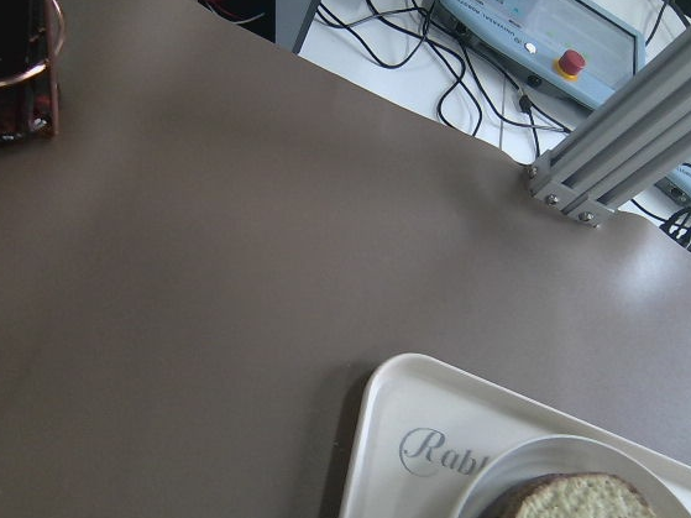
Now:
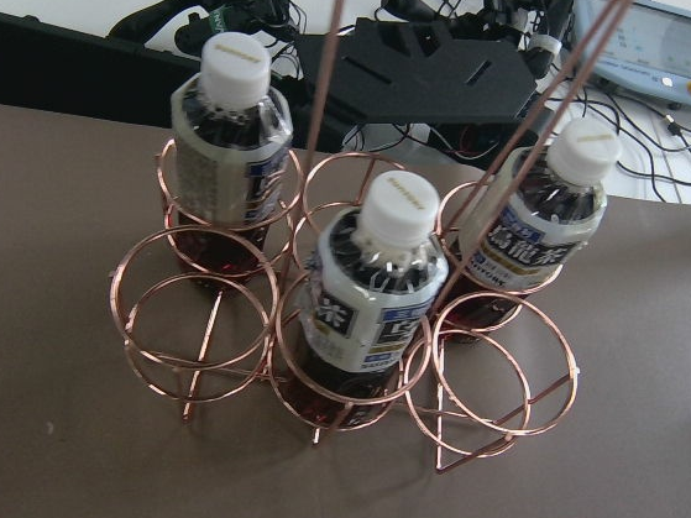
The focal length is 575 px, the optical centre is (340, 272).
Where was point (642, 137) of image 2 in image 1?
[482, 99]
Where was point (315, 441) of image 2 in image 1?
out of view
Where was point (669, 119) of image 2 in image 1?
[522, 92]
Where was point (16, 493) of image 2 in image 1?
out of view
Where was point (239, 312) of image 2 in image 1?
out of view
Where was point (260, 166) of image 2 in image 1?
out of view
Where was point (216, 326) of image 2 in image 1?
out of view
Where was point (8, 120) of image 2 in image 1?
out of view
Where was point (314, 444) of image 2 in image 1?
out of view
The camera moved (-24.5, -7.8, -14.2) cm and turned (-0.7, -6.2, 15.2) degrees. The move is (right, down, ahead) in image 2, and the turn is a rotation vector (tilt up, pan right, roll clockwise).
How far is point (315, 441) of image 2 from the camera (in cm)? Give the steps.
In image 1: out of view, so can't triangulate
Depth by eye: about 39.7 cm
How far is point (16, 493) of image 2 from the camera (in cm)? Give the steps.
In image 1: out of view, so can't triangulate
Depth by eye: about 34.6 cm
